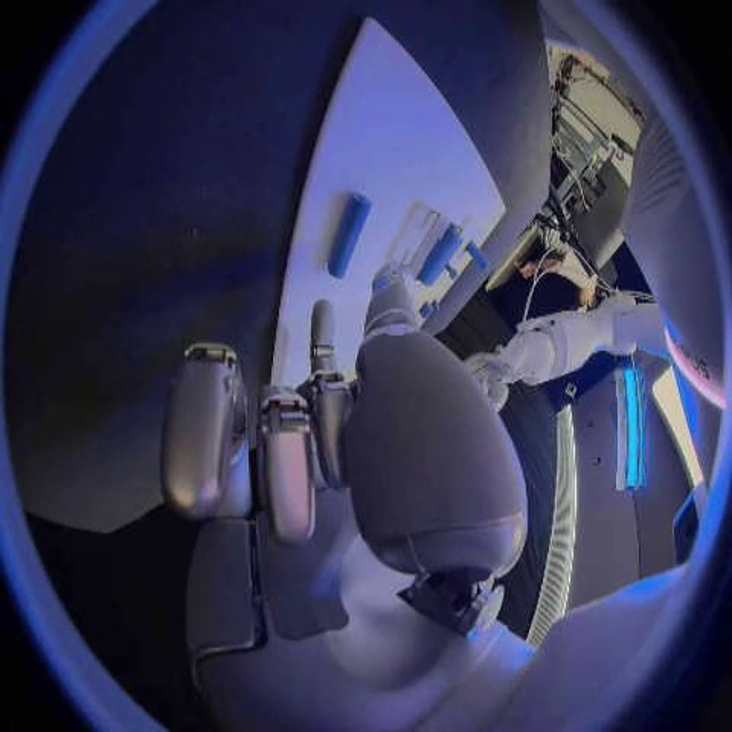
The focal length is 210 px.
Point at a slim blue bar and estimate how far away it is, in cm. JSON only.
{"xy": [348, 232], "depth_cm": 12.1}
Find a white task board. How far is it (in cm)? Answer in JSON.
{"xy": [383, 138], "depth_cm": 9.6}
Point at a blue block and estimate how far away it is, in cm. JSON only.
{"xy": [444, 252], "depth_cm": 19.4}
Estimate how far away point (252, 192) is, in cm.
8.1
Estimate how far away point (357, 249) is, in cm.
16.0
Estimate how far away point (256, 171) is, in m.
0.075
